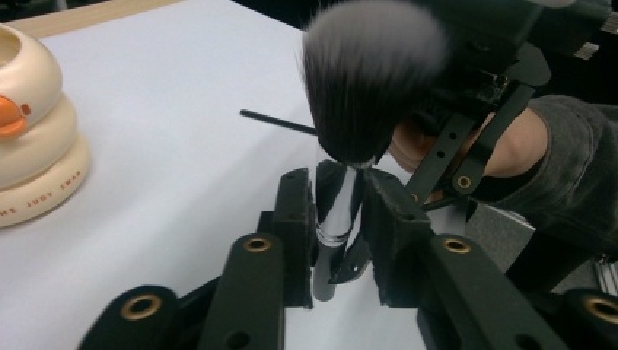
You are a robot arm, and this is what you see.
the makeup brush near (350, 146) camera range:
3 inches
front-most of the spot at (96, 69), the spot at (401, 327):
The spot at (401, 327)
lens-to-spot at (112, 213) distance:
9 inches
measured depth of the spot at (180, 250):
9 inches
distance camera to the spot at (124, 209):
9 inches
